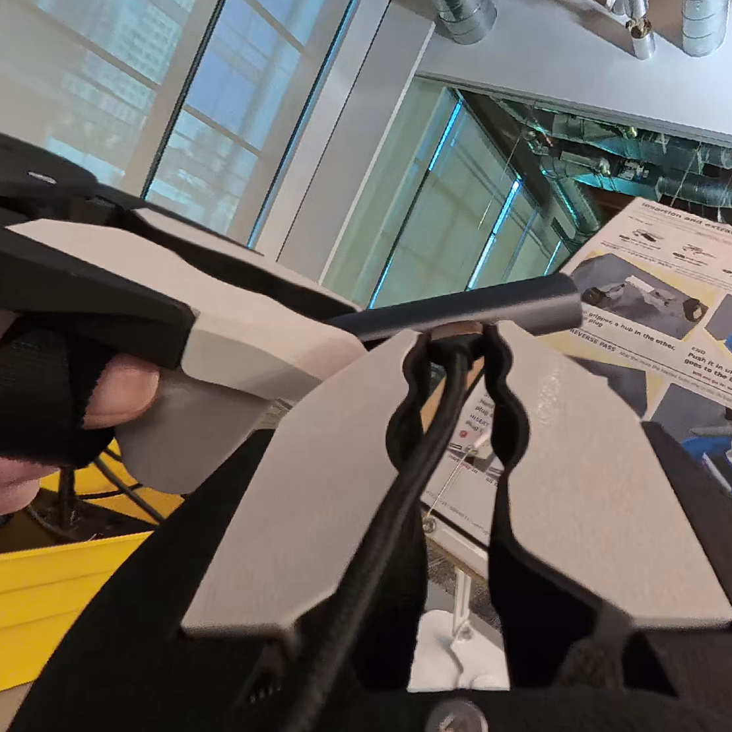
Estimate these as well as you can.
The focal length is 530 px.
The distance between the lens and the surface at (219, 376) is 0.131 metres.
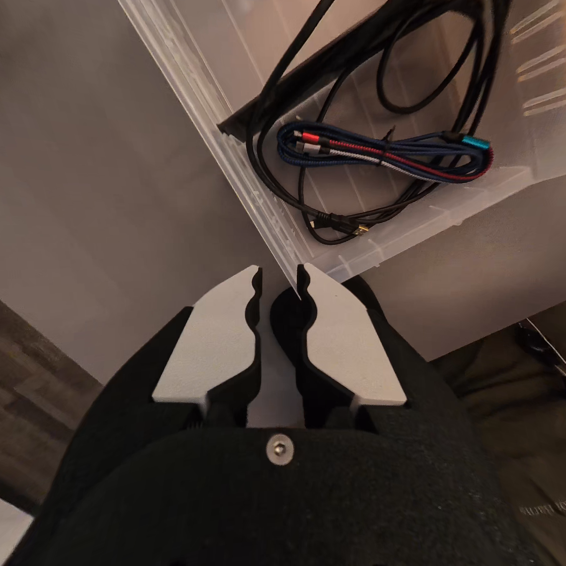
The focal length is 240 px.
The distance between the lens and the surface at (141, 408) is 0.060 metres.
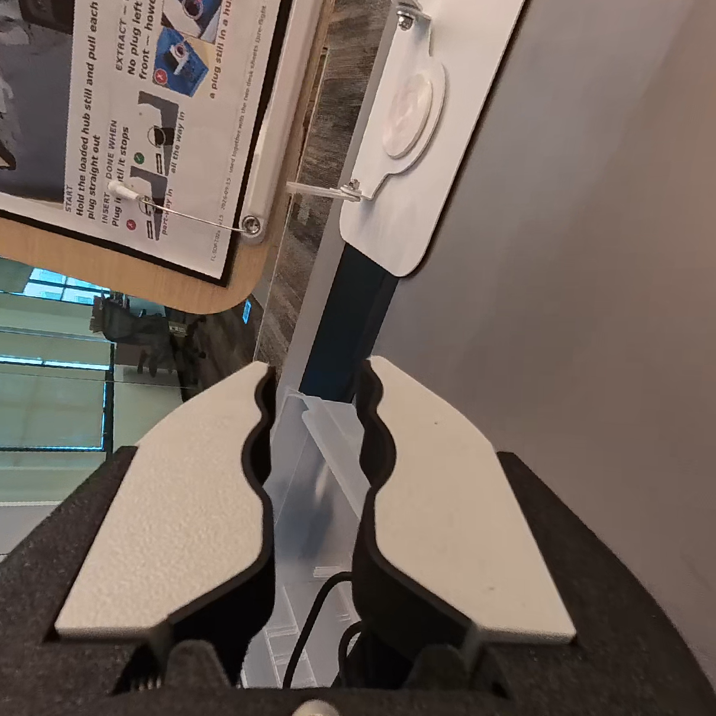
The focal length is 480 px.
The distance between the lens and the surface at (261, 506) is 0.077 metres.
